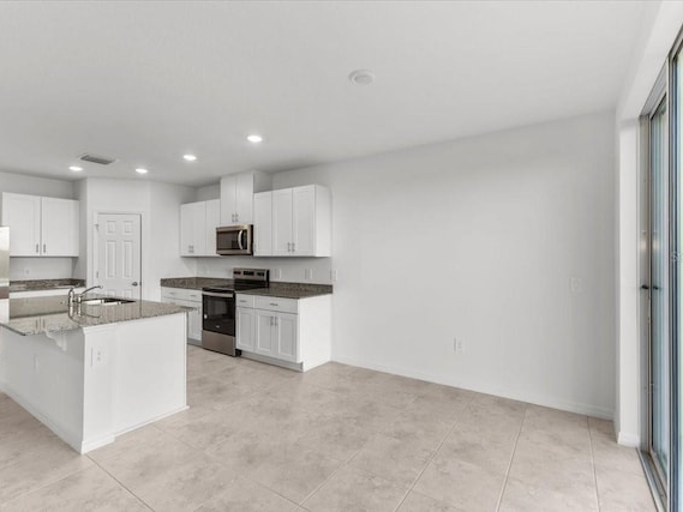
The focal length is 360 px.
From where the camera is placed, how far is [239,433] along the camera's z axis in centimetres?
266

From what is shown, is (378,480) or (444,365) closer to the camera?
(378,480)

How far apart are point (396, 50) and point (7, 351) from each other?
4.22 metres

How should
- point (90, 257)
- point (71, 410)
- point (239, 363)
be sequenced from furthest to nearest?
point (90, 257), point (239, 363), point (71, 410)

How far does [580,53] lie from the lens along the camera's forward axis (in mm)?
2055

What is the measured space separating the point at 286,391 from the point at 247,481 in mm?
1373

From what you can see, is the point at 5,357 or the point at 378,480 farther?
the point at 5,357

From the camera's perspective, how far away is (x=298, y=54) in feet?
6.81

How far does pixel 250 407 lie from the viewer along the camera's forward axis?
3.12 metres

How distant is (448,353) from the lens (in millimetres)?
3604

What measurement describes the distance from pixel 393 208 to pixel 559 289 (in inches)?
70.8

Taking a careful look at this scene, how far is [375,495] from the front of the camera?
1970mm

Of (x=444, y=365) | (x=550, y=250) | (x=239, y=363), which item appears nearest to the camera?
(x=550, y=250)

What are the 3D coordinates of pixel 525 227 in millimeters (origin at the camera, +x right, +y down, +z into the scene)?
(1652, -258, 3193)

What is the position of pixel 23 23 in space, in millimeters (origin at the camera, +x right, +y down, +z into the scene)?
(-1592, -1166, 1820)

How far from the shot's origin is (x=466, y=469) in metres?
2.20

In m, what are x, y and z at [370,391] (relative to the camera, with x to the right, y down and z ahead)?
(0.28, 1.31, 3.47)

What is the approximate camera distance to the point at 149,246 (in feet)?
18.1

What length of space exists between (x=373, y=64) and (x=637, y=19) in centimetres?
134

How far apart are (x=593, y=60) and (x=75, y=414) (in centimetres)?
409

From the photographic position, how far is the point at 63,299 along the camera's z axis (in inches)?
148

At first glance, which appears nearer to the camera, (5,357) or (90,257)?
(5,357)

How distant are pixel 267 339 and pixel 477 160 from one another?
10.00 ft
